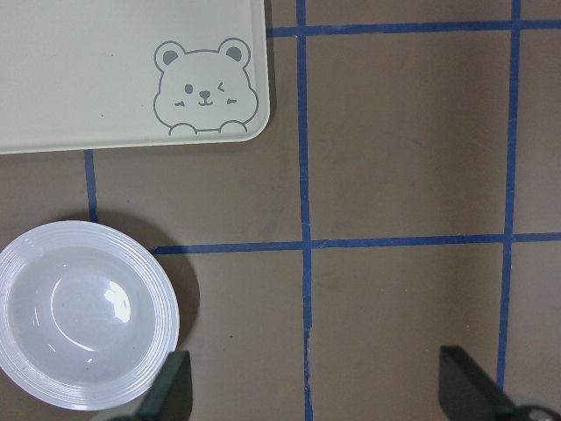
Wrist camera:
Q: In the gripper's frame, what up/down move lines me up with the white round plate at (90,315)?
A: Down by 9 centimeters
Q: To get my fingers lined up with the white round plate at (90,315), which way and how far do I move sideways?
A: Left by 24 centimeters
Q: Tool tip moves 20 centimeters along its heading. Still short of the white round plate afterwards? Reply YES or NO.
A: YES
